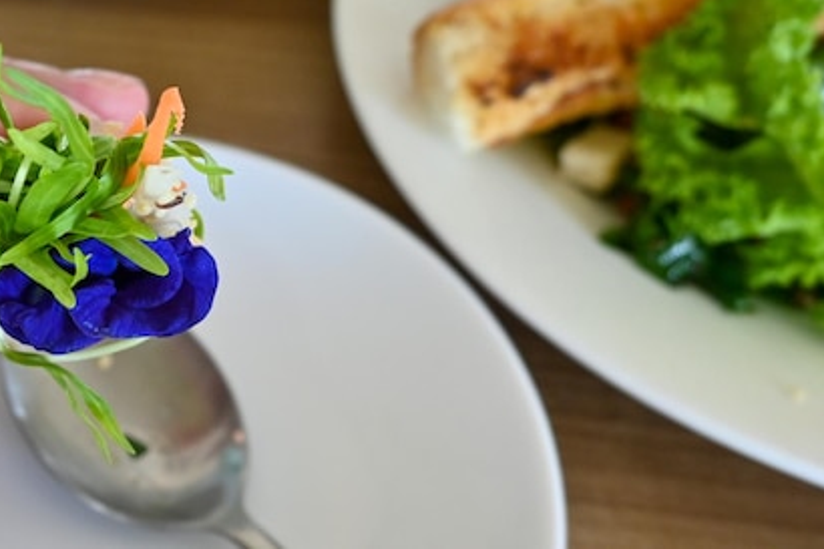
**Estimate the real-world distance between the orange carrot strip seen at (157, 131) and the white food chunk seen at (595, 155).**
roughly 19.2 cm

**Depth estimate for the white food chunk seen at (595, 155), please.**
42.4 cm.

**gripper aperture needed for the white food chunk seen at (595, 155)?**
About 1.4 cm, judging by the image.

